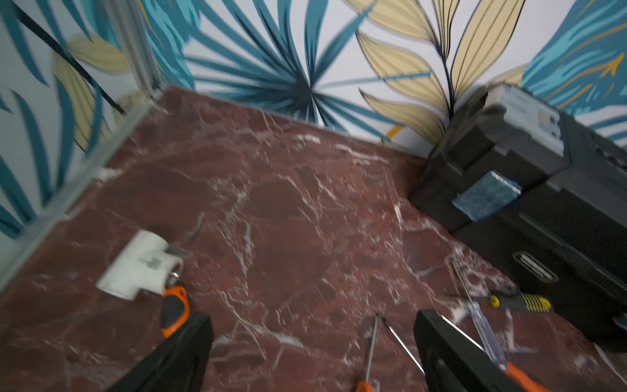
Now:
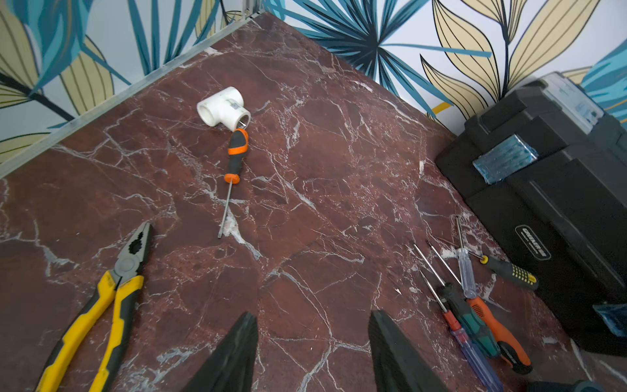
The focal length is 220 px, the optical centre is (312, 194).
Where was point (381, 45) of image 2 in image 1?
[314, 88]
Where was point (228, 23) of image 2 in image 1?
[125, 112]
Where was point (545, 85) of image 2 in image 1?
[503, 111]
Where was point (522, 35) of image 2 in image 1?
[457, 48]
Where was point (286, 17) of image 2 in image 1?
[196, 82]
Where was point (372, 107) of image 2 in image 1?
[326, 161]
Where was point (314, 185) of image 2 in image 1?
[291, 309]
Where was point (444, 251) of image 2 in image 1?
[454, 312]
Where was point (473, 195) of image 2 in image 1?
[459, 228]
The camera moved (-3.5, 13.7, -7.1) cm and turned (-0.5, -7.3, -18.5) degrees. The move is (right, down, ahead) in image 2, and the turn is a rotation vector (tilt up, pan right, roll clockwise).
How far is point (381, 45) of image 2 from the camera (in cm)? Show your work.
Same point in image 1: (314, 88)
Lens distortion: small, but non-square pixels can throw off triangulation
Depth by eye ≈ 50.0 cm
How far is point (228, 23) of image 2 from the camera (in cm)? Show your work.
Same point in image 1: (125, 112)
Lens distortion: small, but non-square pixels can throw off triangulation
Depth by eye ≈ 52.7 cm
